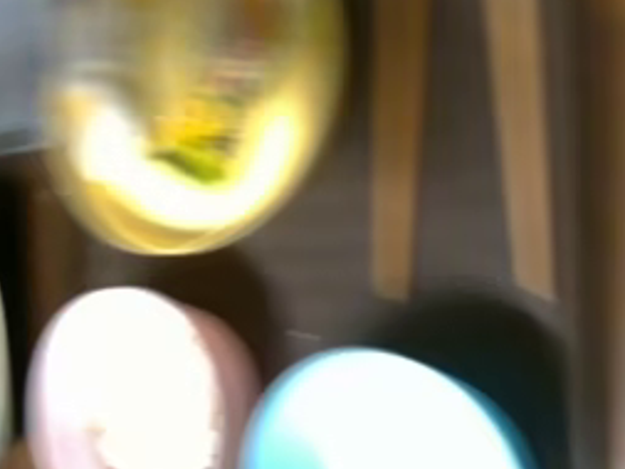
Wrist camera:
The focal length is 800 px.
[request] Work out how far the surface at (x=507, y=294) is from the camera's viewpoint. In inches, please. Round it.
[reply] 13in
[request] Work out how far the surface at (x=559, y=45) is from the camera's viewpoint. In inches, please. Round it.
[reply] 12in
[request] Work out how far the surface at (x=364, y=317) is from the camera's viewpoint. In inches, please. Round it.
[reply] 14in
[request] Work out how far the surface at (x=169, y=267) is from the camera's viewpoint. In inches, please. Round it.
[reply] 17in
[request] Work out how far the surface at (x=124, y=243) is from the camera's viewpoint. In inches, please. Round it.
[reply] 17in
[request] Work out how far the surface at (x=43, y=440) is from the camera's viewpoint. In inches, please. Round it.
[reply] 16in
